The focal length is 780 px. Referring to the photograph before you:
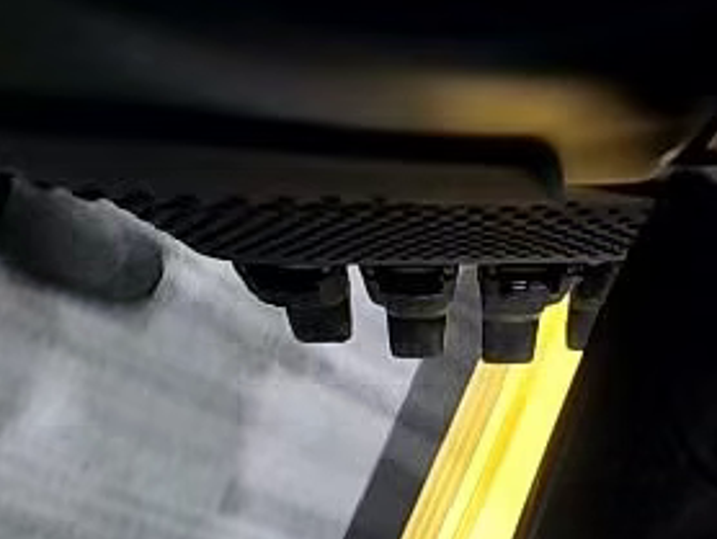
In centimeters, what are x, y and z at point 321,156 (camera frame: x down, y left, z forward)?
(-0.8, 0.3, 6.1)

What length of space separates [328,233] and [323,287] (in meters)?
0.067

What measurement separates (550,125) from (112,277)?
1.775 ft

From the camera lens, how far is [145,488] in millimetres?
573

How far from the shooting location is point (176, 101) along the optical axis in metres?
0.057

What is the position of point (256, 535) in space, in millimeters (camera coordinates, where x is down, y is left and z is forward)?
(205, 80, 594)

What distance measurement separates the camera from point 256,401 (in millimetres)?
602

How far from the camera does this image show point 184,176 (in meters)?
0.065

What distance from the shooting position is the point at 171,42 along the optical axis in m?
0.053

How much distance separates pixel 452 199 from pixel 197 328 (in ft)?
1.781

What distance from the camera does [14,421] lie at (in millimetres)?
553

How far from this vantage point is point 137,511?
1.870ft

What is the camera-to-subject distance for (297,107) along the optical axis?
0.185ft

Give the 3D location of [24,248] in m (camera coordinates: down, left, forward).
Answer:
(-0.008, 0.209, 0.545)

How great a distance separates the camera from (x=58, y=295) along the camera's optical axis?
1.865ft

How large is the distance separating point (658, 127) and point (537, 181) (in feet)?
0.033

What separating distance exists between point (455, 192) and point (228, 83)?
0.019m
